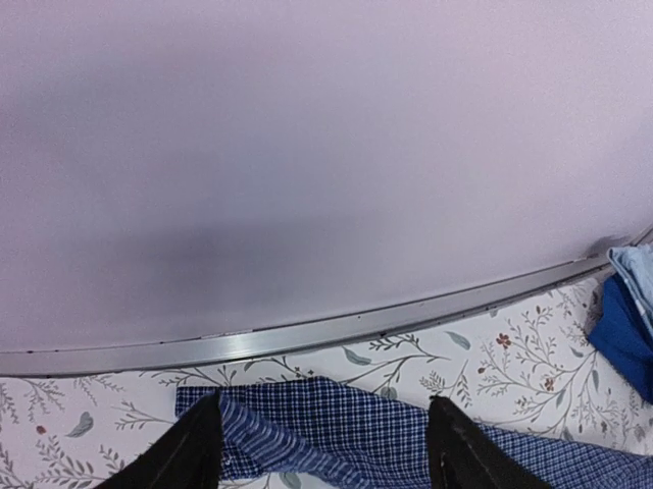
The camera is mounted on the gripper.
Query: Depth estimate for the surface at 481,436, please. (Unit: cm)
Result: ~6.7 cm
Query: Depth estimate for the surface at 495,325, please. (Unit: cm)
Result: ~32.7 cm
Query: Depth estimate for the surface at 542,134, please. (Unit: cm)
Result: ~18.2 cm
